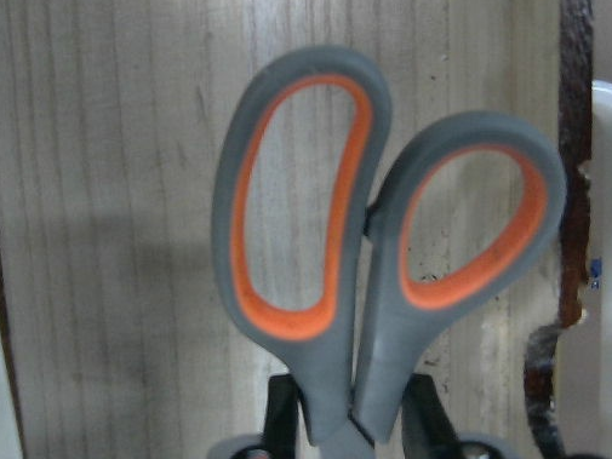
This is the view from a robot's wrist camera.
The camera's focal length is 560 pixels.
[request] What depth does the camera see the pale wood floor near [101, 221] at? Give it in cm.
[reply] I'd say 21.3 cm.
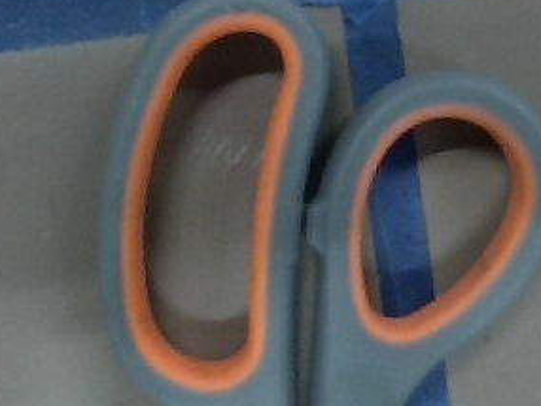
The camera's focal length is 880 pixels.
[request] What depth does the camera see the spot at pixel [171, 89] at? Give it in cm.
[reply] I'd say 15.4 cm.
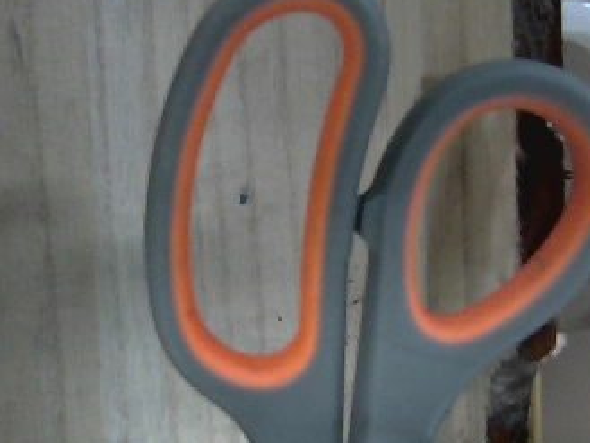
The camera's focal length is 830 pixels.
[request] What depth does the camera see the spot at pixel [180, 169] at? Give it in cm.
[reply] I'd say 14.7 cm.
